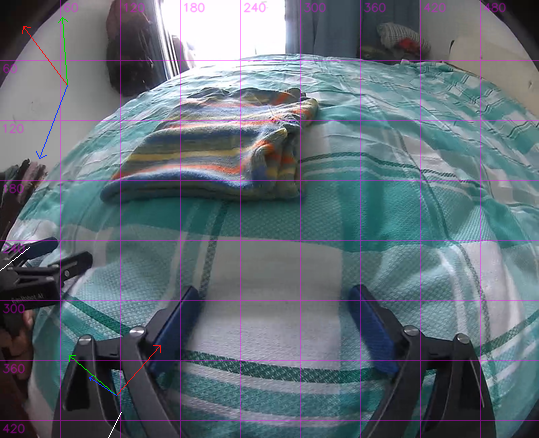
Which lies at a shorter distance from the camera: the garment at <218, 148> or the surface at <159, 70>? The garment at <218, 148>.
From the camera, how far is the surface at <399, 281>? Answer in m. Approx. 0.092 m.
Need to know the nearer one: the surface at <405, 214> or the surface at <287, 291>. The surface at <287, 291>.
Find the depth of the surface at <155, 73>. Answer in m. Approx. 1.503 m.
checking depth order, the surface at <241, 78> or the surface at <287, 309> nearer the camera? The surface at <287, 309>.
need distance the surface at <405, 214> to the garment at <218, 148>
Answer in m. Approx. 0.155 m.
